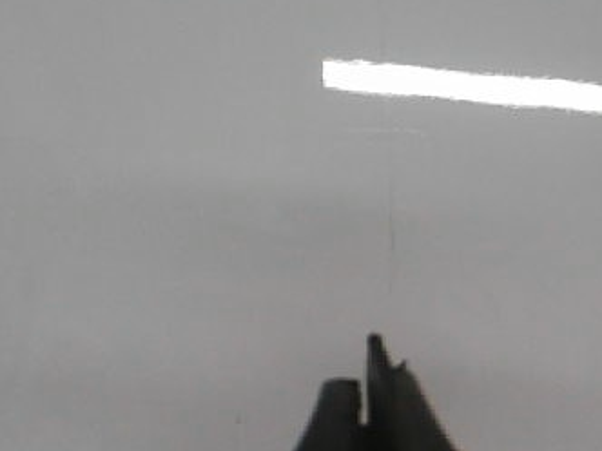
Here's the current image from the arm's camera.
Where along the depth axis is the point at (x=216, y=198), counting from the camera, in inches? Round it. 13 in
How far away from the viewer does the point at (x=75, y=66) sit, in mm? 320 mm
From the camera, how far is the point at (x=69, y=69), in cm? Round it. 32 cm
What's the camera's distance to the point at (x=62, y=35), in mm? 320 mm
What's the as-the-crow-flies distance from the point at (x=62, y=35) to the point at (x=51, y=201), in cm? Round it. 6 cm
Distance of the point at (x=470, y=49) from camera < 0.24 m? Nope
